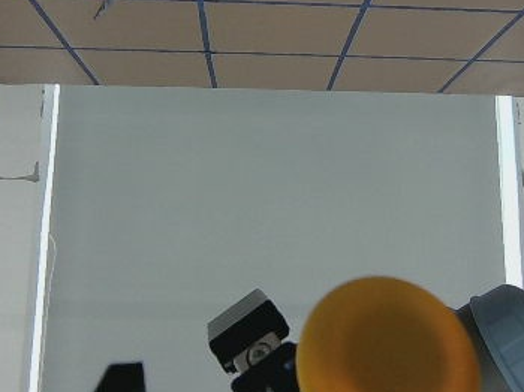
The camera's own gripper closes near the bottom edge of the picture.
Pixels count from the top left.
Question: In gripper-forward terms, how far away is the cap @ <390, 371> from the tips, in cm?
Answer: 1.8

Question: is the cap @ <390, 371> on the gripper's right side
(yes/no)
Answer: Yes

